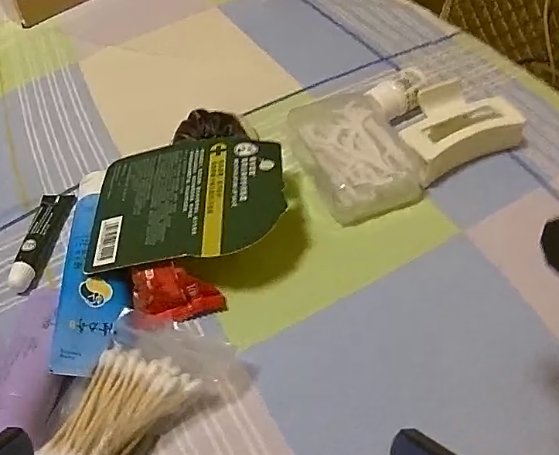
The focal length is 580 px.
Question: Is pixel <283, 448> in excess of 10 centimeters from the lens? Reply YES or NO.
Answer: YES

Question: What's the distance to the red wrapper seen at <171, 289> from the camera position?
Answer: 28.3 centimeters

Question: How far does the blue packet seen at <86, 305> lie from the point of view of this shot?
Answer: 27.5 centimeters

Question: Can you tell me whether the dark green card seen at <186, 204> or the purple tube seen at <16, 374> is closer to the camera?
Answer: The purple tube

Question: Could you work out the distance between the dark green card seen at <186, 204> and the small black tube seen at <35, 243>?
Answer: 9.7 centimeters

